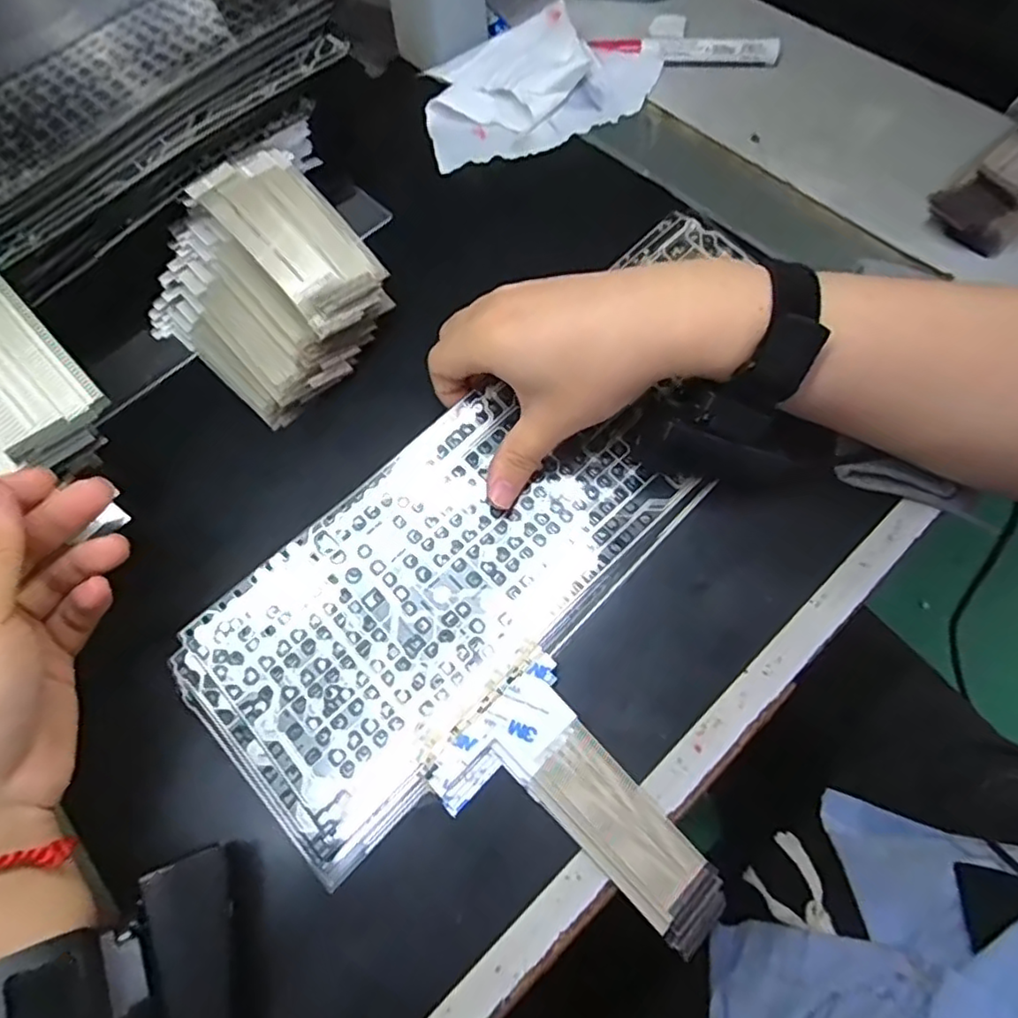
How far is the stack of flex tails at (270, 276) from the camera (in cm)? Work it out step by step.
Opposite edges: (198, 178), (320, 394)
Real size ≈ 14.1 cm
Apparent size = √((320 - 198)² + (394 - 178)²) = 248 px
Focal length ≈ 620 px
Depth = focal length × real size / apparent size = 620 × 14.1 / 248 = 35.2 cm
